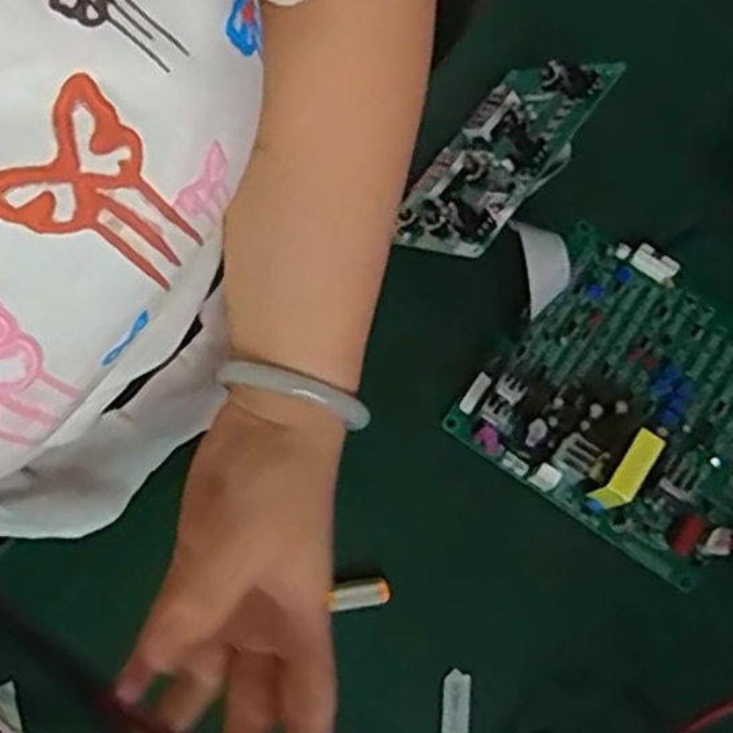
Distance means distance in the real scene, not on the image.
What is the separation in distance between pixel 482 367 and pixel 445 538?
0.116 metres

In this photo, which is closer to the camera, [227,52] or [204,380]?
[227,52]

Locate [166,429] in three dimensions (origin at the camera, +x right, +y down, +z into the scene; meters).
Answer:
(-0.110, 0.034, 0.469)

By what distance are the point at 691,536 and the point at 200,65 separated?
1.488ft

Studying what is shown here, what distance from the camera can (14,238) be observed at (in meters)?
0.215

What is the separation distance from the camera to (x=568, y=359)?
0.594 metres

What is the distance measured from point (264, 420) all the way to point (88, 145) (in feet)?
0.517

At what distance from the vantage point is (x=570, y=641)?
1.860 feet

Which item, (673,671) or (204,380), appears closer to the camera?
(204,380)

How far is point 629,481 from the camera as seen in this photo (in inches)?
20.86

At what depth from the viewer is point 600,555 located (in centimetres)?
57.0

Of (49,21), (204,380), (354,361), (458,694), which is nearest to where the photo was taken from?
(49,21)

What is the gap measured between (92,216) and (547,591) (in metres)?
0.432

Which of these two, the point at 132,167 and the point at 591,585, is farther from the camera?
the point at 591,585

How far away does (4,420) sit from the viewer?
0.788 feet

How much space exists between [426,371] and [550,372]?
8.0 cm

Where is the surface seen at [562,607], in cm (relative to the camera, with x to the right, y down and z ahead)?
(12.0, 15.0, 57.0)

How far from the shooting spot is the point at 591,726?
0.554 meters

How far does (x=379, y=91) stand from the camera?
0.347 m

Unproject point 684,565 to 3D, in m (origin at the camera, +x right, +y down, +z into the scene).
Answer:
(0.191, 0.121, 0.564)

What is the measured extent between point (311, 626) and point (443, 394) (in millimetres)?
274

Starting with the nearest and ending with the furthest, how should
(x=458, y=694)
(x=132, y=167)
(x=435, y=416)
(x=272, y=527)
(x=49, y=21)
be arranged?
(x=49, y=21), (x=132, y=167), (x=272, y=527), (x=458, y=694), (x=435, y=416)

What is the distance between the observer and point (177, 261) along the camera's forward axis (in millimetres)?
259
